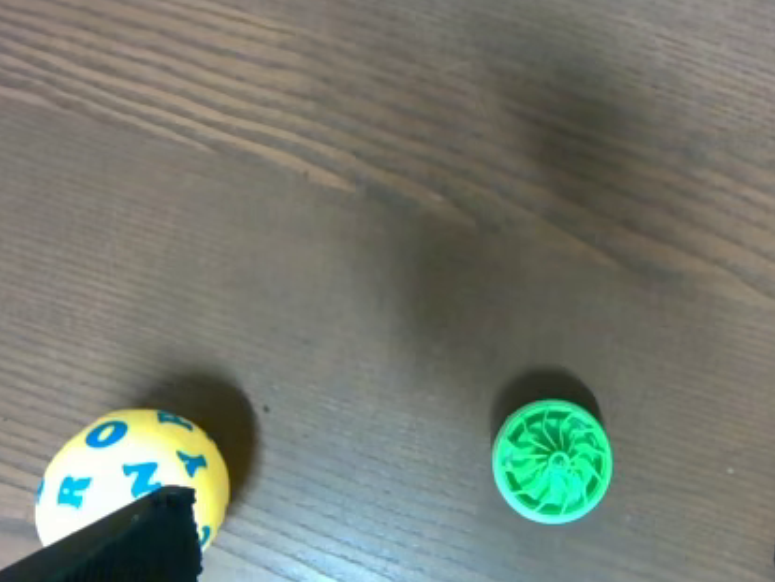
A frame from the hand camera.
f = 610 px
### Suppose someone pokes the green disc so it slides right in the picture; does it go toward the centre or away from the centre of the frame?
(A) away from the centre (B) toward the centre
A

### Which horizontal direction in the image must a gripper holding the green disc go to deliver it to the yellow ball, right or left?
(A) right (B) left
B

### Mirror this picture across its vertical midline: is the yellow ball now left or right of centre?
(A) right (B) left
A

